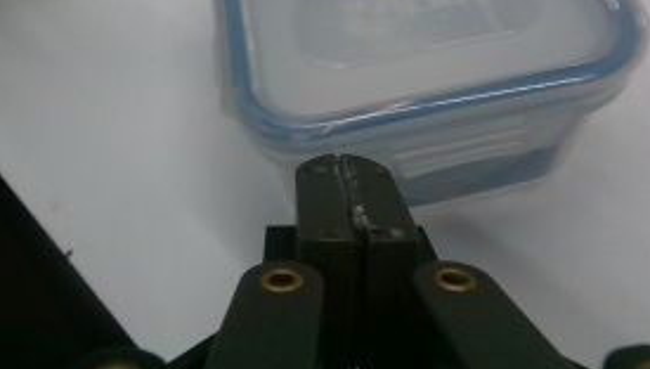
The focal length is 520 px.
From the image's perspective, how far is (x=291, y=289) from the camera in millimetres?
69

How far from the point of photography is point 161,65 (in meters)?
0.199

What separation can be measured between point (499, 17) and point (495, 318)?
70 millimetres

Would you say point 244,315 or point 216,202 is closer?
point 244,315

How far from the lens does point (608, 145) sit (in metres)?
0.151

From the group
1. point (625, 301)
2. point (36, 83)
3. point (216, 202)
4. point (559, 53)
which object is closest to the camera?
point (559, 53)

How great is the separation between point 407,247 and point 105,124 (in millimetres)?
147

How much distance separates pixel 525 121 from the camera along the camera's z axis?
0.111 metres

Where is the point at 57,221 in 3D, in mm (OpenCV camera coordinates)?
(-88, 12, 165)

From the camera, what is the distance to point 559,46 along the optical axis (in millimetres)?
103

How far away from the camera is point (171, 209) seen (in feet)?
0.528

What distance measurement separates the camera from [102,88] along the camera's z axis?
0.647ft

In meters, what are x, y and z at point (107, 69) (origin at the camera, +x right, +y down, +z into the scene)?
(-0.088, -0.046, 0.203)

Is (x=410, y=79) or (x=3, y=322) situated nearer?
(x=410, y=79)

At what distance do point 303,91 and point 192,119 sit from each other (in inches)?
3.23

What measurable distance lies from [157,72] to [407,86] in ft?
0.411

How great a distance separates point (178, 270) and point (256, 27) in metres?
0.073

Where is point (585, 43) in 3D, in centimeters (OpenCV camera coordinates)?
(5.1, -2.8, 10.3)

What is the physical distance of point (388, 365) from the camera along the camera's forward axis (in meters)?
0.080

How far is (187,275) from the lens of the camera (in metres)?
0.147

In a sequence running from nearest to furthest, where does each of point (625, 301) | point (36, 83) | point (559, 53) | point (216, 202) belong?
point (559, 53), point (625, 301), point (216, 202), point (36, 83)

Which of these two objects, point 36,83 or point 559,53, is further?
point 36,83

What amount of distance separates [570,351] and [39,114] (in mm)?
196
